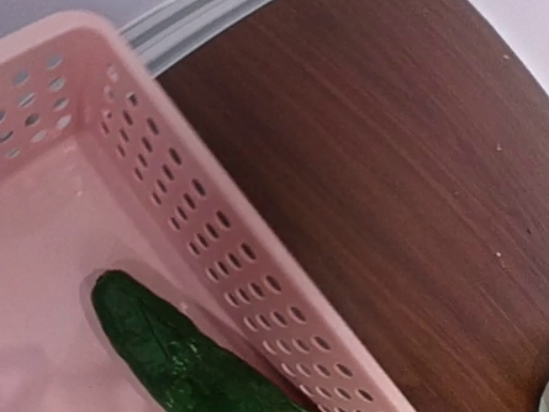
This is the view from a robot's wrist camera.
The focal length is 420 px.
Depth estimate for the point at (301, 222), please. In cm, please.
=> About 24.6 cm from the camera.
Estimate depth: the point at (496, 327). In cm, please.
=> It's about 28.5 cm away.
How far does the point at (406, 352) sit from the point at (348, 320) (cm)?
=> ~4.9 cm
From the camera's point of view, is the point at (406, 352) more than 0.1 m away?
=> Yes.
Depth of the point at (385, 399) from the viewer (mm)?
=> Around 142 mm.
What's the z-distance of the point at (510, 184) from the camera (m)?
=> Approximately 0.346 m.
